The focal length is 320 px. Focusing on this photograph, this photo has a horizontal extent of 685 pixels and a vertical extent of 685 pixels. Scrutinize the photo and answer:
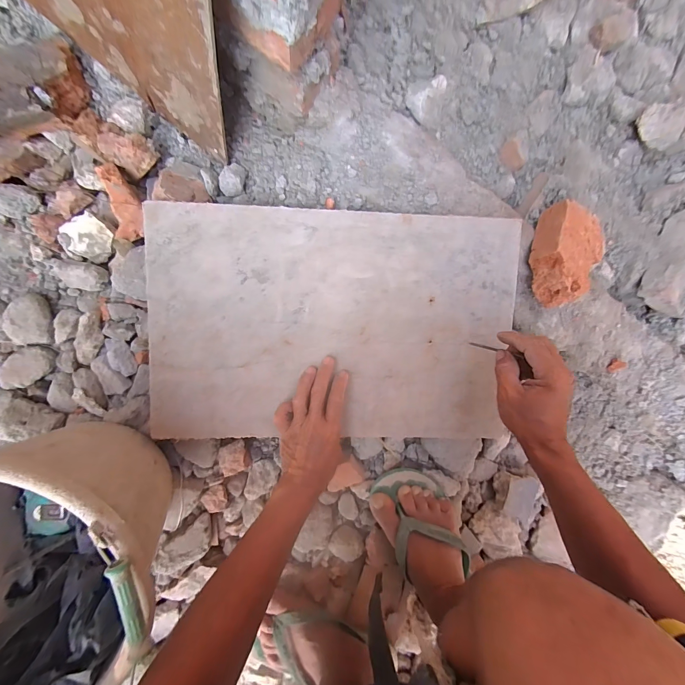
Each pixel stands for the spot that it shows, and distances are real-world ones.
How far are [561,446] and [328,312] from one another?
0.972ft

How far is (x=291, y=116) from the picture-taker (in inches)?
14.85

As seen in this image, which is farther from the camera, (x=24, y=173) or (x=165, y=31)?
(x=24, y=173)

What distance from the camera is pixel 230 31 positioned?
1.032 feet

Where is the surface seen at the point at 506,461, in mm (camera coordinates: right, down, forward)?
(269, 195, 525)

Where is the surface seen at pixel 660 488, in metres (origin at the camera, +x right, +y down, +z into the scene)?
(0.494, 0.226, 0.498)

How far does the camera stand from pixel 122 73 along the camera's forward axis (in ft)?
1.25

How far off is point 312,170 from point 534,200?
0.31 metres

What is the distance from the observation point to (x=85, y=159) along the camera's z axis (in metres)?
0.43

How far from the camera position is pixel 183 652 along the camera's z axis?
27.1 centimetres

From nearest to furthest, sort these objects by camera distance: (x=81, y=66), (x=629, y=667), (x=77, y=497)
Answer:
(x=629, y=667)
(x=77, y=497)
(x=81, y=66)

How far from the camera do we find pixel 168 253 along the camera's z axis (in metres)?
0.40

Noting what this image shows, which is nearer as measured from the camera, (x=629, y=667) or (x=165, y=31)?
(x=629, y=667)

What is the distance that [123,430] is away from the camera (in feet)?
1.42

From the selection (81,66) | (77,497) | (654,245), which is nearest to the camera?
(77,497)

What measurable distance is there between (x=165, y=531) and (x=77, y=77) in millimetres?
619

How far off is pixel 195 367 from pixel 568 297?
1.571ft

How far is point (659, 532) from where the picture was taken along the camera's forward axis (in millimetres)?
503

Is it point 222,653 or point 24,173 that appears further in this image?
point 24,173

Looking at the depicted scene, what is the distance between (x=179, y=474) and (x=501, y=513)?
0.50m

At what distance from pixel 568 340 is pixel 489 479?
25.1 centimetres

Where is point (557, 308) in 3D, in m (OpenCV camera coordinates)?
(0.308, -0.048, 0.458)

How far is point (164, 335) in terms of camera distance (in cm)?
40.9
